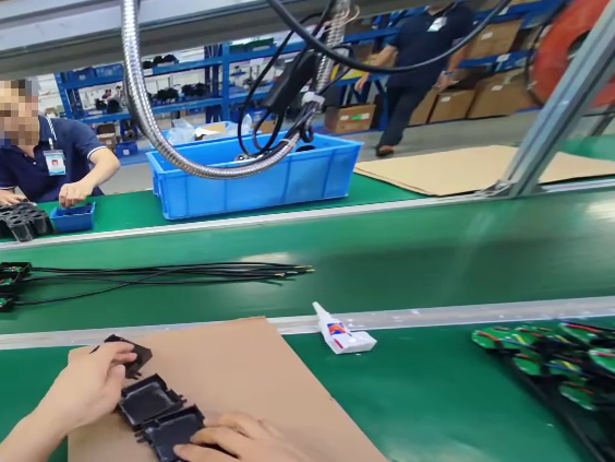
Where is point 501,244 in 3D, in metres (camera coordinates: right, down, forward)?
(0.436, 0.062, 1.233)

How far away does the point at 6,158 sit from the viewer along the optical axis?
0.996m

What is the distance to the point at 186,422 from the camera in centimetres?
32.7

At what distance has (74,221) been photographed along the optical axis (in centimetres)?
77.7

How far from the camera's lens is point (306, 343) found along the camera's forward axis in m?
0.491

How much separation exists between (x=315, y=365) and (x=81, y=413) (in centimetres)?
29.2

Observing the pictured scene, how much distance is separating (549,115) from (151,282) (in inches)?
33.29

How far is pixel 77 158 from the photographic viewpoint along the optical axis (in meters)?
1.064

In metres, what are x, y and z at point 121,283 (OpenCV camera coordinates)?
(-0.310, 0.122, 0.573)

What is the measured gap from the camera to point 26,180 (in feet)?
3.450

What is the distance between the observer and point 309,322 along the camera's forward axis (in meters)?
0.532

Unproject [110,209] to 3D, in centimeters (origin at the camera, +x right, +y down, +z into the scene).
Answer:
(-57.7, -11.7, 101.0)

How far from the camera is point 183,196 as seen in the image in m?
0.855

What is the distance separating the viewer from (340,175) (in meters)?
1.027
